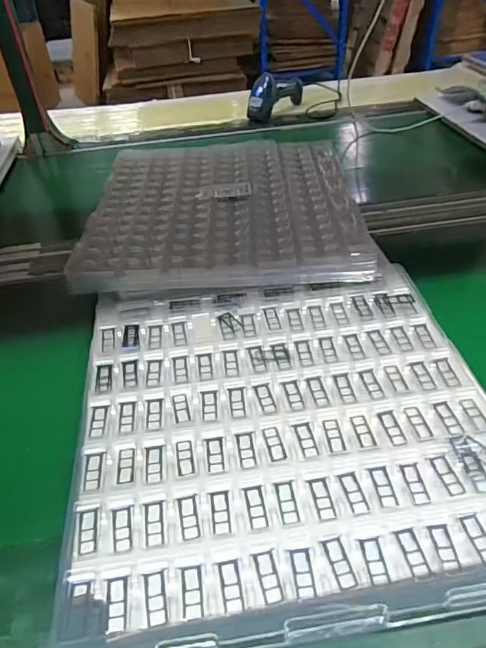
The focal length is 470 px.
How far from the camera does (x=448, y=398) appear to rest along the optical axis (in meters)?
0.465

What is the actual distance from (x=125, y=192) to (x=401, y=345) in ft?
1.604

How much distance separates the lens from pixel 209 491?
0.406 m

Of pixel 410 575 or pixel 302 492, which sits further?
pixel 302 492

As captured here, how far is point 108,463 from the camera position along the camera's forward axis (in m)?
0.435

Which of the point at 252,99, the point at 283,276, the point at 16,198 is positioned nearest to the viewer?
the point at 283,276

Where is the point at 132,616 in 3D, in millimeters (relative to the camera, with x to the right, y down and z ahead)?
(-80, 210, 341)

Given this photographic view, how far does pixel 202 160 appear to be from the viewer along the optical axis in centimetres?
84.8

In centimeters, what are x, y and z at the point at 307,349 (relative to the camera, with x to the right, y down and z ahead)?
(7.3, 2.9, 53.0)

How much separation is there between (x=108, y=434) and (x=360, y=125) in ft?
3.340

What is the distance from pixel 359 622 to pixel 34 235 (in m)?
1.030

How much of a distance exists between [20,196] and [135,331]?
653 mm

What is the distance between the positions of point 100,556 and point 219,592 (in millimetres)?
99

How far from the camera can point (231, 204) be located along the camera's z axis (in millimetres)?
709

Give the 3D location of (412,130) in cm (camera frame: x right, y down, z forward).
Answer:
(40.6, -46.2, 113.3)

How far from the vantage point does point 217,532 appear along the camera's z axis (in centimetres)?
38.1

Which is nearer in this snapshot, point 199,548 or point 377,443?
point 199,548

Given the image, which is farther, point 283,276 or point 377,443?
point 283,276

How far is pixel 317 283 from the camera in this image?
1.987 feet

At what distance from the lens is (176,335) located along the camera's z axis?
21.88 inches

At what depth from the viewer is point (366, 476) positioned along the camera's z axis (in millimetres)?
411

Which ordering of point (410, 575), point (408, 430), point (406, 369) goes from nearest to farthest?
point (410, 575) < point (408, 430) < point (406, 369)

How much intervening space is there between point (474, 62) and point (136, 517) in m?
1.133
